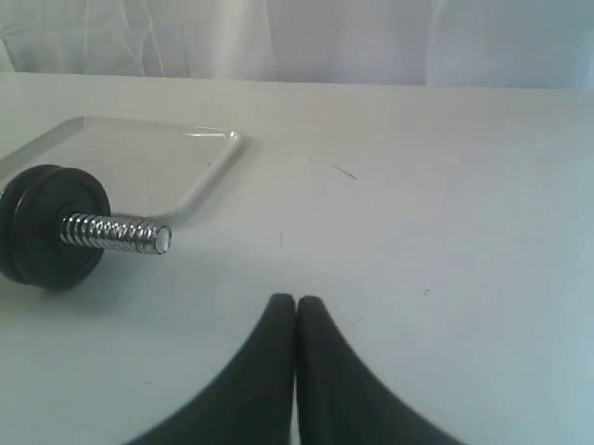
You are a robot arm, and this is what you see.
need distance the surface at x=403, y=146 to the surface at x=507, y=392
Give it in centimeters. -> Approximately 31.0 centimeters.
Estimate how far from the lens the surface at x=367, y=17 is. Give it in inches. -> Roughly 24.9 inches from the viewpoint.
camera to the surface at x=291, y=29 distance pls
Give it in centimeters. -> About 67.1 centimeters.
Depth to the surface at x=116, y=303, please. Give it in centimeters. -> It's about 34.7 centimeters away.
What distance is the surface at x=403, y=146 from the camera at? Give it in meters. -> I'd say 0.521 meters.
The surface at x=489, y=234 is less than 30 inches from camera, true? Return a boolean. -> true
